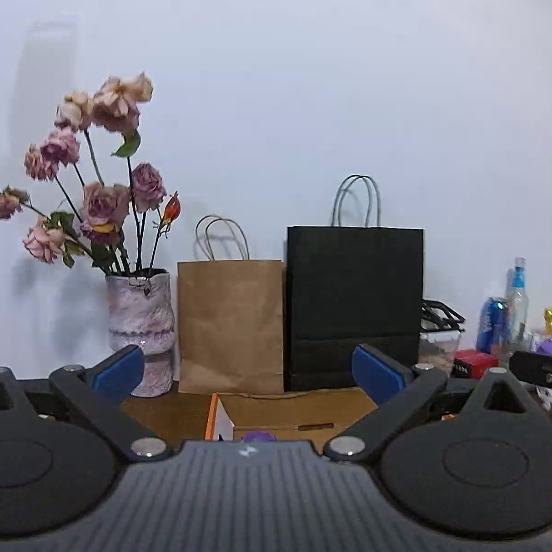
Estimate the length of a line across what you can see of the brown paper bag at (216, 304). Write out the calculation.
Physical size ≈ 20.6 cm
Opposite edges: (178, 305), (282, 304)
Size in pixels = √((282 − 178)² + (305 − 304)²) = 104 px
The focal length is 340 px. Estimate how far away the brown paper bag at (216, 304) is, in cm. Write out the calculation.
Depth = focal length × physical size ÷ size in pixels = 340 × 20.6 ÷ 104 = 67.3 cm
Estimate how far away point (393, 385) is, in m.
0.10
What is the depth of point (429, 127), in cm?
65.8
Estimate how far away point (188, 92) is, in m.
0.66
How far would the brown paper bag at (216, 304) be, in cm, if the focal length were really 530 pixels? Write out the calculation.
Depth = focal length × physical size ÷ size in pixels = 530 × 20.6 ÷ 104 = 105.0 cm
